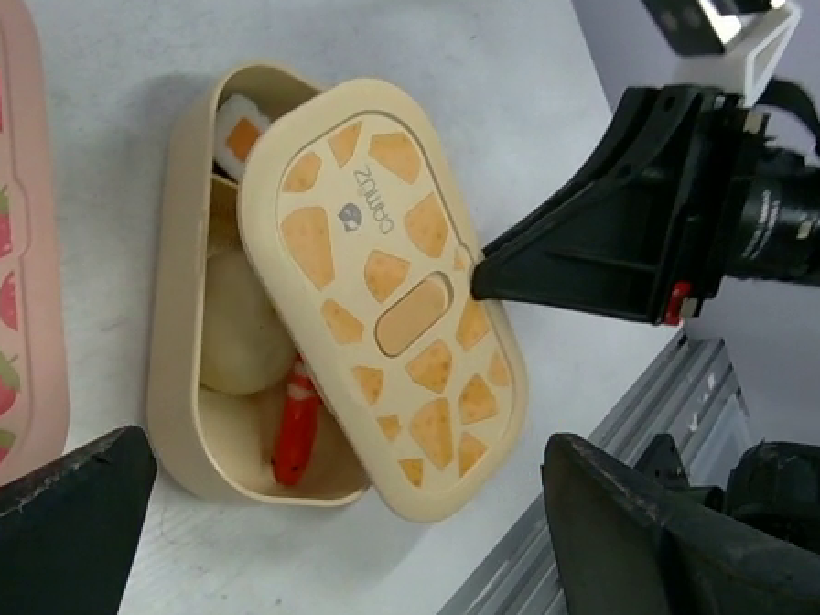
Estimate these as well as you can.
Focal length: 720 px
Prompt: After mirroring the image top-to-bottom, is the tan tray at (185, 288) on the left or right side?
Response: left

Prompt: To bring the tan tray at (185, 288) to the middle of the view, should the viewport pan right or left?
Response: left

